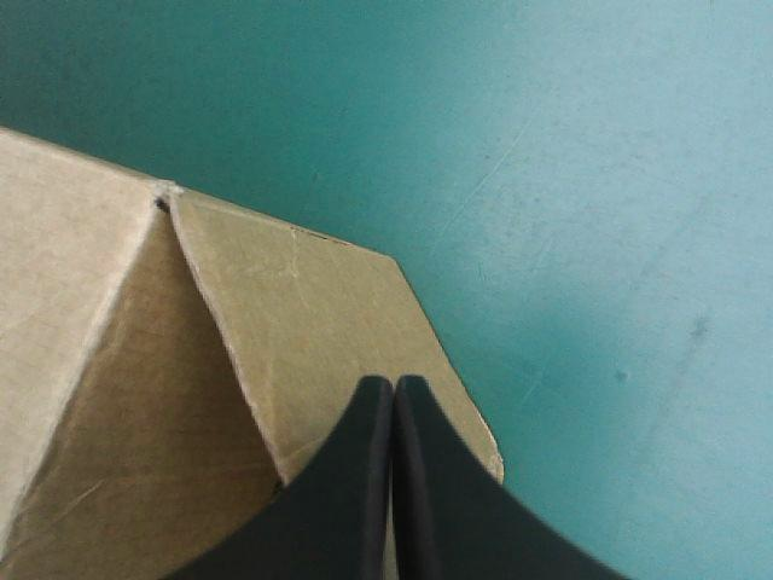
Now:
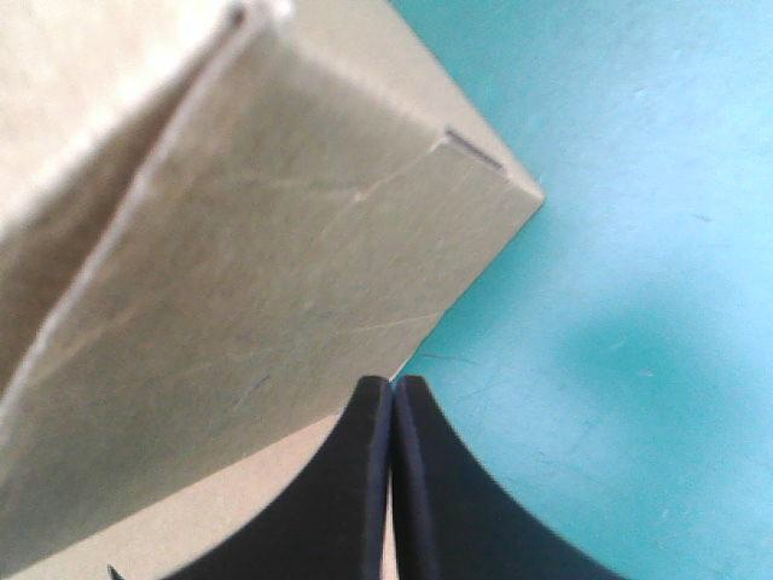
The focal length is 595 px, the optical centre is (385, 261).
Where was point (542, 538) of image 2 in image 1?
on the gripper
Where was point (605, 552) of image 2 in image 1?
out of view
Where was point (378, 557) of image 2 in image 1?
on the gripper
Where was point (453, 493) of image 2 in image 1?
on the gripper
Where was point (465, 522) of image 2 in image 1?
on the gripper
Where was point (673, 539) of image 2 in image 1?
out of view
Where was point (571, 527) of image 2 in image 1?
out of view
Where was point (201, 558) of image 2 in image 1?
on the gripper
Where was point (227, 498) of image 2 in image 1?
out of view
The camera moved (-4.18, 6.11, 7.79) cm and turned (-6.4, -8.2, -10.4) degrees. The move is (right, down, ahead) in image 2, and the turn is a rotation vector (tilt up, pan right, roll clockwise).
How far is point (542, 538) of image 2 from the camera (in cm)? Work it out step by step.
Same point in image 1: it moves with the camera, so can't triangulate
Depth by eye ≈ 6.8 cm
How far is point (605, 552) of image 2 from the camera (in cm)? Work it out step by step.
Same point in image 1: out of view, so can't triangulate
Depth by eye ≈ 21.8 cm
